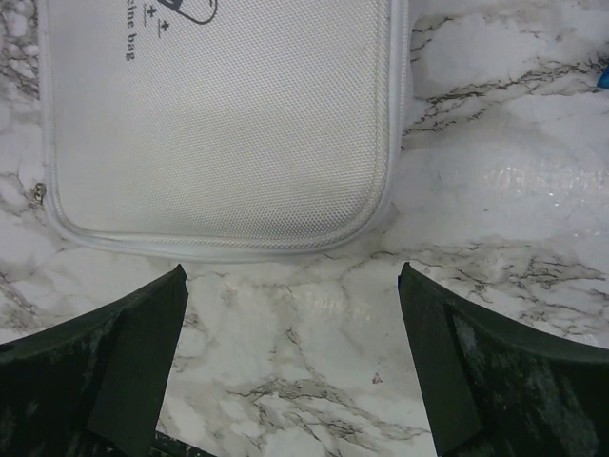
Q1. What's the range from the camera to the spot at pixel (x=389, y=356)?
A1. 0.260 metres

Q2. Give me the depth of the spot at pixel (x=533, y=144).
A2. 0.222 metres

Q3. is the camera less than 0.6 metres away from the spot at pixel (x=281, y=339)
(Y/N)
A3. Y

